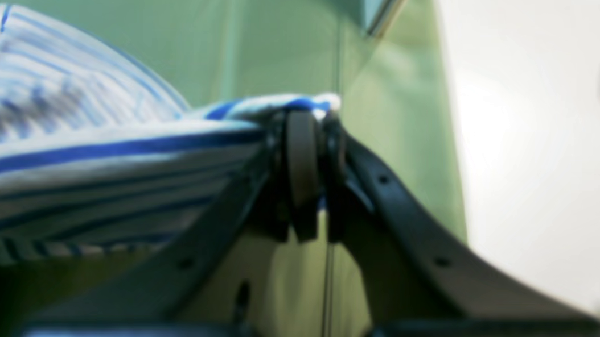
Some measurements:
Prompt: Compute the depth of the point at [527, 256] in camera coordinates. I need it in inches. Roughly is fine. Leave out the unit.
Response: 14

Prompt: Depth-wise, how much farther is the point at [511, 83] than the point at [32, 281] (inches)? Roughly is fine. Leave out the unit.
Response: 7

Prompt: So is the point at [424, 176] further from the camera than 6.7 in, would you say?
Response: Yes.

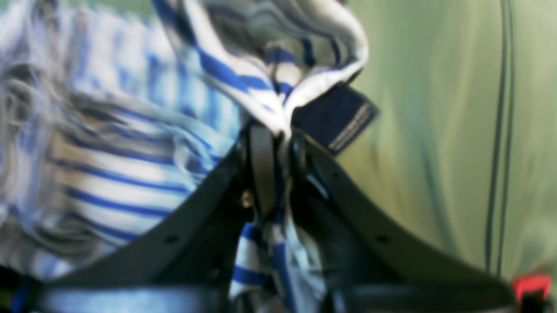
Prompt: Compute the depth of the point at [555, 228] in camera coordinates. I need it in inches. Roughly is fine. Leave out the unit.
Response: 6

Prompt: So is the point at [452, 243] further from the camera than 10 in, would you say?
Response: No.

